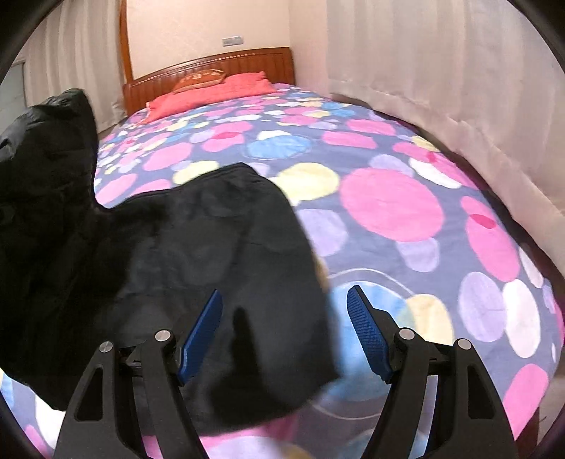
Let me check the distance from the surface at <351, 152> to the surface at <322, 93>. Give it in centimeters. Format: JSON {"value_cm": 92.5}
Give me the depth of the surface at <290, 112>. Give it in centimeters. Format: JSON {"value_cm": 68.9}
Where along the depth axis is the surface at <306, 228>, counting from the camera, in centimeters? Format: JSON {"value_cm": 25.7}
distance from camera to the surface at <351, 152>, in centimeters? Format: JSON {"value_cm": 39.5}
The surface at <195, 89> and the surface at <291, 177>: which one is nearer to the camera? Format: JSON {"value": "surface at <291, 177>"}
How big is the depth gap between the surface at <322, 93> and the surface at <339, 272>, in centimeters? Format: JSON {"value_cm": 82.6}
